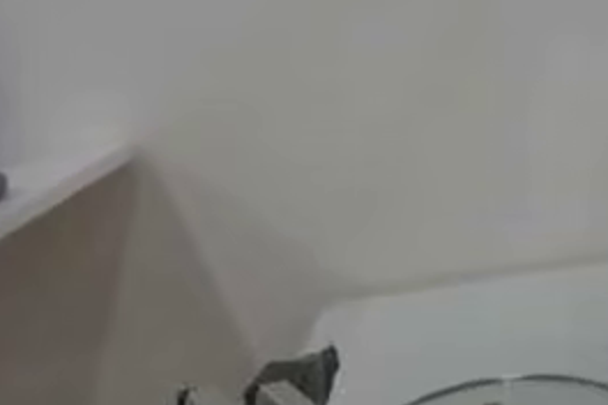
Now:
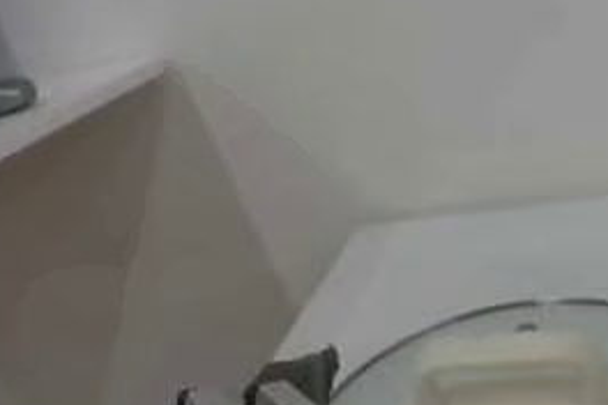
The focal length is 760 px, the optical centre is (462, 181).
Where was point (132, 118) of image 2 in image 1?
[103, 203]
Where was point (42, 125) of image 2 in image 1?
[13, 218]
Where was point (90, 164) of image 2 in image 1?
[62, 249]
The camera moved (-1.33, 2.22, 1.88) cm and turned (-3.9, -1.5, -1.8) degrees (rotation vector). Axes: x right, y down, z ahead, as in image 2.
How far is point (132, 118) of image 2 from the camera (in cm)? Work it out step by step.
Same point in image 1: (103, 203)
Lens distortion: small
With the camera's turn undone = (103, 203) rotated by (3.9, 1.5, 1.8) degrees = (127, 140)
Parallax in y = 140 − 118 = 22 px
Pixels from centre = 140 − 181 = -41 px
Depth = (focal length × move down − pixels from centre × move ahead) / parallax = (760 × 2.22 − (-41) × 1.88) / 22 = (1687.2 − (-77.08)) / 22 = 1764.28 / 22 = 80.2 cm
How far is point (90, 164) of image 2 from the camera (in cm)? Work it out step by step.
Same point in image 1: (62, 249)
Lens distortion: small
With the camera's turn undone = (62, 249) rotated by (3.9, 1.5, 1.8) degrees = (87, 184)
Parallax in y = 184 − 164 = 20 px
Pixels from centre = 184 − 181 = 3 px
Depth = (focal length × move down − pixels from centre × move ahead) / parallax = (760 × 2.22 − 3 × 1.88) / 20 = (1687.2 − 5.64) / 20 = 1681.56 / 20 = 84.1 cm
